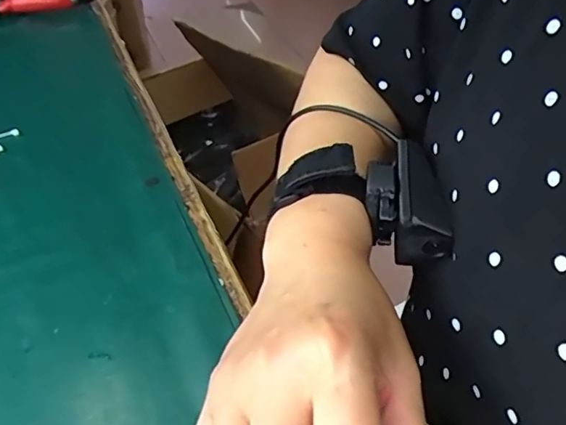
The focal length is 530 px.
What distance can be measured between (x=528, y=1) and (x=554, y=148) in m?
0.074

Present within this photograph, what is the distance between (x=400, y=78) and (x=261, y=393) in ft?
0.722

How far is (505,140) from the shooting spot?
0.218 meters

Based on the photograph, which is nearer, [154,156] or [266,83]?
[154,156]

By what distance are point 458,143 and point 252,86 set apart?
1136mm

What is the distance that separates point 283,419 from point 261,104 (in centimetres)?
125.2

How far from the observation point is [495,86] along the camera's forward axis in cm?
23.4

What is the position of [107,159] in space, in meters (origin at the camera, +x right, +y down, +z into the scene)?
(-0.135, -0.041, 0.410)

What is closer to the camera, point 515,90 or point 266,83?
point 515,90

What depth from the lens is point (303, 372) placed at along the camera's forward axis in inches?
7.12

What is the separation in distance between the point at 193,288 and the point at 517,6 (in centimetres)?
22.7

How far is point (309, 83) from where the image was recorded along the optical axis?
38.2 cm

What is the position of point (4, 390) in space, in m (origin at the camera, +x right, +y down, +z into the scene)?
(-0.142, 0.091, 0.275)

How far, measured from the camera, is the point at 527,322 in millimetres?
197

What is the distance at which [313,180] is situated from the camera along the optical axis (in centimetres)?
27.0

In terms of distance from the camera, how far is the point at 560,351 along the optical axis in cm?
18.3

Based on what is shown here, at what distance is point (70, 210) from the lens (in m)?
0.365

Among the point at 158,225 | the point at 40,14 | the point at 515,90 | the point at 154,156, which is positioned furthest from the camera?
the point at 40,14

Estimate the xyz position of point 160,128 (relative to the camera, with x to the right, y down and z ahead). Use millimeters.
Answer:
(-99, -68, 433)

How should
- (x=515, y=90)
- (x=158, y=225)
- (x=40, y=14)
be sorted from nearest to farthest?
1. (x=515, y=90)
2. (x=158, y=225)
3. (x=40, y=14)

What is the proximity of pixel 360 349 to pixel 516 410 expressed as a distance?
2.88 inches

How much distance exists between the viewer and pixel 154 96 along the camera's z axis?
1.384m

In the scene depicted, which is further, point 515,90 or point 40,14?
point 40,14
